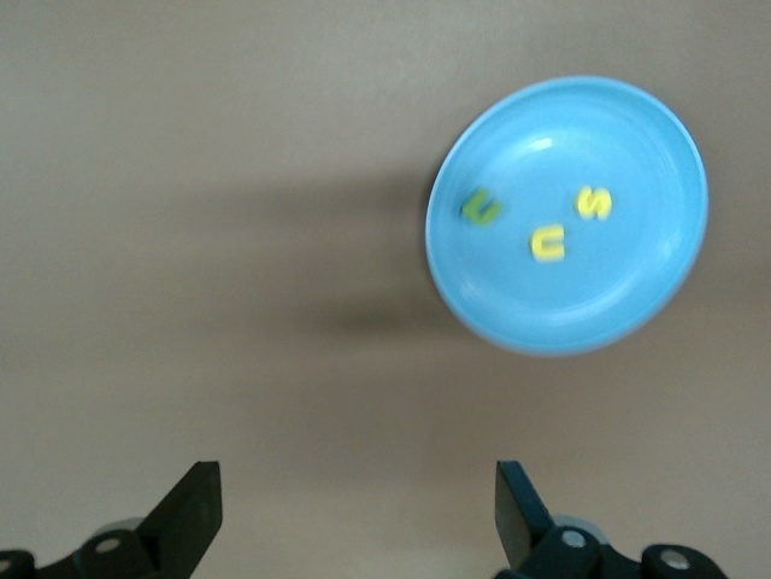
For my lab report, what is the width of the blue plate?
approx. 19.7cm
please estimate depth for the blue plate
approx. 36.1cm
